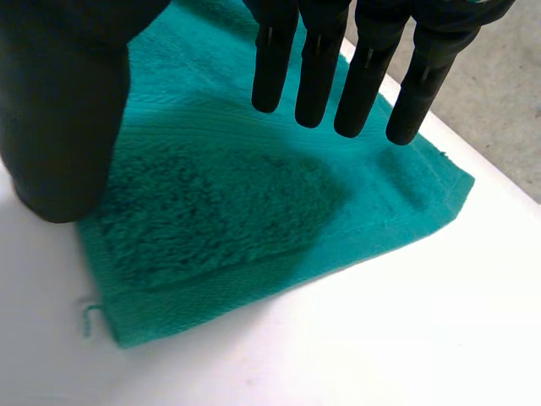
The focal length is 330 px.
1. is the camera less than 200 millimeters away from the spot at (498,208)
no
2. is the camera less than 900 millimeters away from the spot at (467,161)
yes
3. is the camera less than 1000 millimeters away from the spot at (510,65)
yes
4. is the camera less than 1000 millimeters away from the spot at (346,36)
yes
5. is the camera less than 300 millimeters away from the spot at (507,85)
no
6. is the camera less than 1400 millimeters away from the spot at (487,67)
yes
